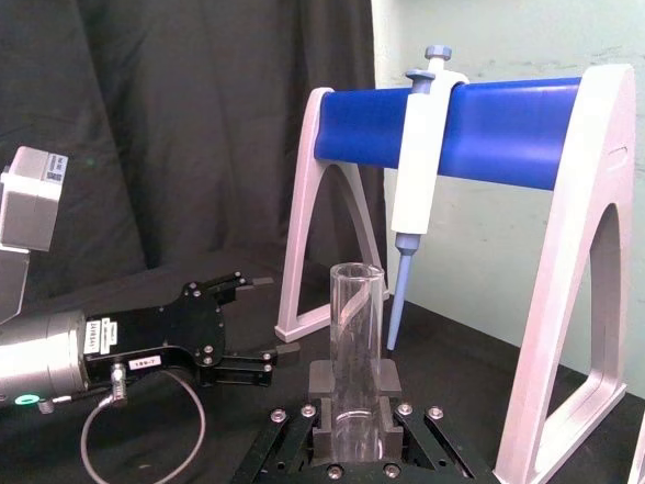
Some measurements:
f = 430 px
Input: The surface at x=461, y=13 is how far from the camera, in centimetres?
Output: 71.0
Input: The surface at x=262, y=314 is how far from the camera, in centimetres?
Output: 56.8
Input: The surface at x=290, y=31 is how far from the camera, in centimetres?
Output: 74.6
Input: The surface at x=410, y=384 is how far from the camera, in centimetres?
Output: 41.9
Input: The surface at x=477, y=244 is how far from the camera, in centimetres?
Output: 83.2
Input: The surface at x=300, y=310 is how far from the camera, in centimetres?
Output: 59.1
